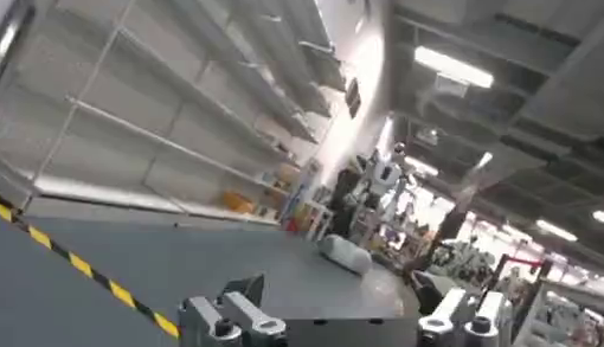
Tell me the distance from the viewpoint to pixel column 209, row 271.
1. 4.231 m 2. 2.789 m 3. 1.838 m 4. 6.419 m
3
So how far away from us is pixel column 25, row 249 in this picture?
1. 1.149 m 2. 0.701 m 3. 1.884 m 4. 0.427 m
1
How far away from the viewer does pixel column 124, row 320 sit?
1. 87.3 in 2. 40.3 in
2
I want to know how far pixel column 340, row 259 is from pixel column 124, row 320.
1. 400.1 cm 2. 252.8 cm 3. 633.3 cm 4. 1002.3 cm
1
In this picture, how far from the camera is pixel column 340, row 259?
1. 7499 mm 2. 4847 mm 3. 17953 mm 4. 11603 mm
2
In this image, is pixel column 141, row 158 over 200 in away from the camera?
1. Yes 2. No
2
